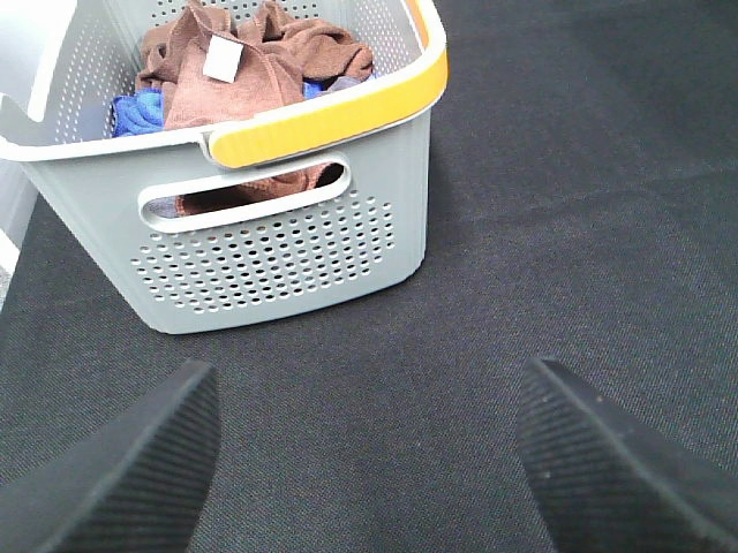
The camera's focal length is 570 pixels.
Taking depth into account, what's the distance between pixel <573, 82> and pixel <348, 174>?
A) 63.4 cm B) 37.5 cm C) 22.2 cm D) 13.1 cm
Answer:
B) 37.5 cm
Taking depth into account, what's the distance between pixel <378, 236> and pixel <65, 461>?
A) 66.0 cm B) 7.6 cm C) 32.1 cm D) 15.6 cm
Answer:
C) 32.1 cm
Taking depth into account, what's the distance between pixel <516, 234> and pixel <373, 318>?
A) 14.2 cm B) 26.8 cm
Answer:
A) 14.2 cm
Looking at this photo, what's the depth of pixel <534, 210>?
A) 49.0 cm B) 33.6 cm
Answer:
A) 49.0 cm
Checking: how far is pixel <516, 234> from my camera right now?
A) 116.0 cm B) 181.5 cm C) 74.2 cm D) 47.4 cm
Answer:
D) 47.4 cm
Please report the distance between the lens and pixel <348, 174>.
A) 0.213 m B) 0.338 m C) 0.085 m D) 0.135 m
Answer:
B) 0.338 m
